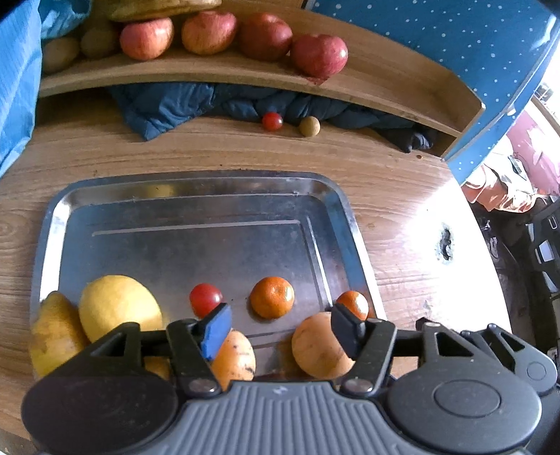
<question>Need depth of the cherry tomato at (204, 299) from the camera.</question>
<answer>17.9 cm</answer>
<question>Looking from the camera, how much further away is the small beige ball-like fruit at (309, 126) than the metal tray at (193, 210)?</question>
<answer>8.1 cm</answer>
<question>How far away does point (183, 103) sit from the point where this was shot?</question>
<answer>26.6 cm</answer>
<question>Which has the larger depth value, point (288, 257) or the wooden table at (403, 196)?</question>
<answer>the wooden table at (403, 196)</answer>
<question>how much further is the wooden shelf at (350, 81) than point (59, 204) from the cam</question>
<answer>12.9 cm</answer>
<question>How far is point (245, 294) from where the picture was taken?</question>
<answer>20.7 cm</answer>
